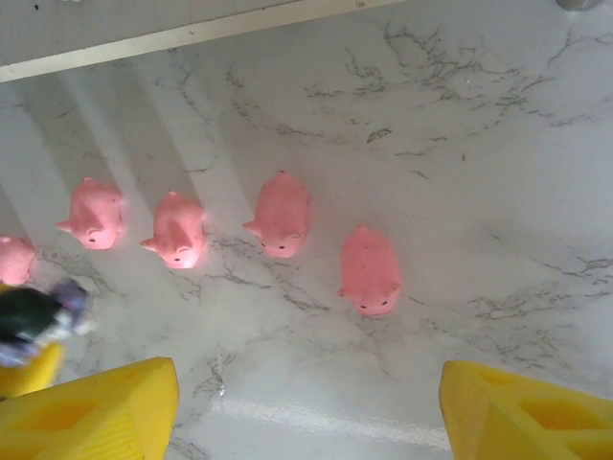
[request] Does the pink pig @ x=369, y=264 lie closer than 50 mm to the tips of the claw? Write 1 for yes and 0 for no.
[reply] 0
